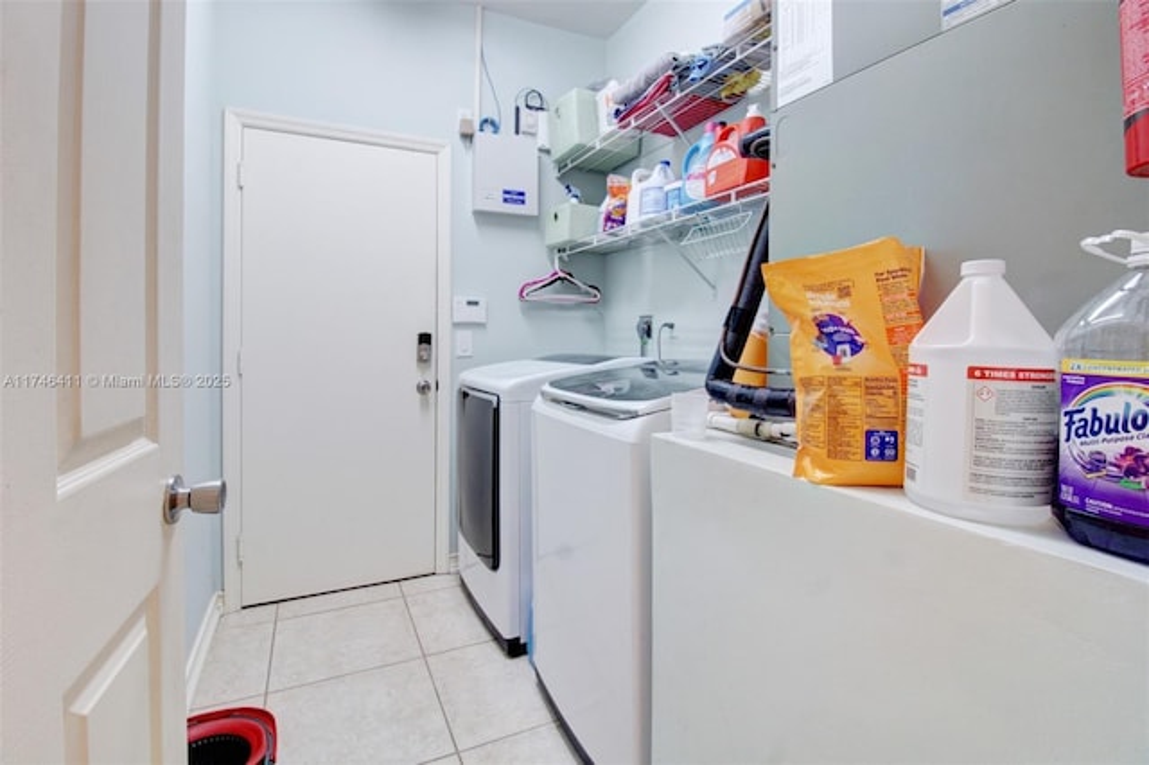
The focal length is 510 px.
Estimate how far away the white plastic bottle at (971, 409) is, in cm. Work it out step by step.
Edge pixels: (989, 258), (977, 522)
Physical size ≈ 27.2 cm
Size in the image = √((989 − 977)² + (522 − 258)²) = 264 px
Distance = focal length × physical size / size in the image = 510 × 27.2 / 264 = 52.5 cm
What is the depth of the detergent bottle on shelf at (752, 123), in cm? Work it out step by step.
Edge pixels: (737, 130), (766, 117)
Physical size ≈ 10.1 cm
Size in the image = √((766 − 737)² + (130 − 117)²) = 32 px
Distance = focal length × physical size / size in the image = 510 × 10.1 / 32 = 161.0 cm
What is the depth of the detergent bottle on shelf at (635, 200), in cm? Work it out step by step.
Edge pixels: (641, 168), (630, 225)
Physical size ≈ 25.7 cm
Size in the image = √((641 − 630)² + (225 − 168)²) = 58 px
Distance = focal length × physical size / size in the image = 510 × 25.7 / 58 = 226.0 cm
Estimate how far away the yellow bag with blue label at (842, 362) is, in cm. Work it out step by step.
Edge pixels: (842, 249), (842, 486)
Physical size ≈ 31.6 cm
Size in the image = 486 − 249 = 237 px
Distance = focal length × physical size / size in the image = 510 × 31.6 / 237 = 68.0 cm
